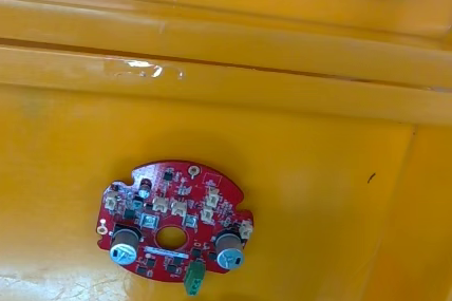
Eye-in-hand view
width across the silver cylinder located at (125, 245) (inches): 0.6
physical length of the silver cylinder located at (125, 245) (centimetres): 2.1
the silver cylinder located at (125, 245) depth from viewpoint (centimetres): 24.0
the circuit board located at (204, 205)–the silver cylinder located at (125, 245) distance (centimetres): 5.1
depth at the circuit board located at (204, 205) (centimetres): 24.3
